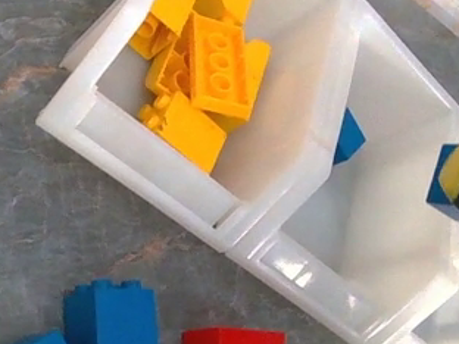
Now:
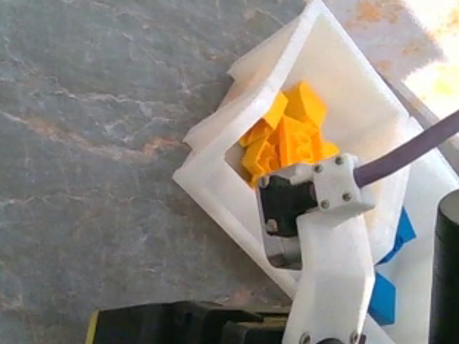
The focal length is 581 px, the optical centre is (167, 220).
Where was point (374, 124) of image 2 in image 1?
[312, 9]
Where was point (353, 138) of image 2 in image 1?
[289, 31]
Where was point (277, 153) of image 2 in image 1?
[187, 65]
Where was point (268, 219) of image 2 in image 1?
moved
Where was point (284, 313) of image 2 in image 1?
moved
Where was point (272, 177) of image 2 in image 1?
moved
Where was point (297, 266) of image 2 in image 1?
moved
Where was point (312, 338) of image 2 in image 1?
moved
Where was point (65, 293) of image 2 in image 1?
out of view
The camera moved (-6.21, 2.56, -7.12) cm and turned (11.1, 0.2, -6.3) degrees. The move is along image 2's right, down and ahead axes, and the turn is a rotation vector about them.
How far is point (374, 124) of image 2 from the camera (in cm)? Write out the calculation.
Same point in image 1: (312, 9)
Lens distortion: small
With the camera's turn undone = (312, 9) rotated by (-11.1, -0.2, 6.3) degrees = (318, 145)
Parallax in x = 318 - 374 = -56 px
Pixels from centre = 318 - 167 = 151 px
Depth = (focal length * move right - pixels from centre * move ahead) / parallax = (581 * (-6.21) - 151 * (-7.12)) / (-56) = (-3608.01 - (-1075.12)) / (-56) = -2532.89 / (-56) = 45.2 cm
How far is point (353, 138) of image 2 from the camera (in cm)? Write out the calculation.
Same point in image 1: (289, 31)
Lens distortion: small
With the camera's turn undone = (289, 31) rotated by (-11.1, -0.2, 6.3) degrees = (295, 163)
Parallax in x = 295 - 353 = -58 px
Pixels from centre = 295 - 167 = 128 px
Depth = (focal length * move right - pixels from centre * move ahead) / parallax = (581 * (-6.21) - 128 * (-7.12)) / (-58) = (-3608.01 - (-911.36)) / (-58) = -2696.65 / (-58) = 46.5 cm
